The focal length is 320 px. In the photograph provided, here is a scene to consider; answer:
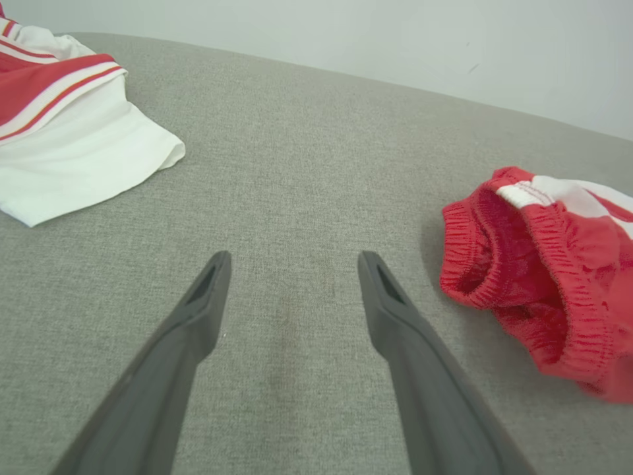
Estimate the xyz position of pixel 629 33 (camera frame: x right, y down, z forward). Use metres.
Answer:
(0.536, -0.349, 0.546)

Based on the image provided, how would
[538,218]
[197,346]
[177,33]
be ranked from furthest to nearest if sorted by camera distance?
1. [177,33]
2. [538,218]
3. [197,346]

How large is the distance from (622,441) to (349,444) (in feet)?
0.529

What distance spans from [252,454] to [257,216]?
12.1cm

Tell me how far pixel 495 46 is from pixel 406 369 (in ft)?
2.149

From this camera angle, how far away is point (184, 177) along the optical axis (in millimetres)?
199

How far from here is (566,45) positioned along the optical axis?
55.5 centimetres

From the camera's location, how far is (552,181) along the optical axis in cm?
18.2

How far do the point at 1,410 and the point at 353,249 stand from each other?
0.181 metres

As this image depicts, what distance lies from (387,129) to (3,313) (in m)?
0.295

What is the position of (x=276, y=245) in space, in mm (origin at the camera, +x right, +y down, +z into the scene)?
(-24, 4, 186)

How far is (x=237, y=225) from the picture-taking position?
0.186 meters

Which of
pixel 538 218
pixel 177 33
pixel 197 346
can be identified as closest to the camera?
pixel 197 346

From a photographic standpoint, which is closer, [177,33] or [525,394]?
[525,394]

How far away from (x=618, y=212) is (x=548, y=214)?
0.166 meters

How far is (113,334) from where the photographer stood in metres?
0.140

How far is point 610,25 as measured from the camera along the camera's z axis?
53.4cm

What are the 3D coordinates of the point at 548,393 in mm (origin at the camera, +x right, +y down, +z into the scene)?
(127, 85, 184)

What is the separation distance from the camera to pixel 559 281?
0.147 m

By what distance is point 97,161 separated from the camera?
0.600 ft

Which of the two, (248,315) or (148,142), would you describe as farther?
(148,142)

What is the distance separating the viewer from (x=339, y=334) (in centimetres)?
16.8

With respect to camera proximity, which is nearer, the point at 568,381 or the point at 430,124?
the point at 568,381
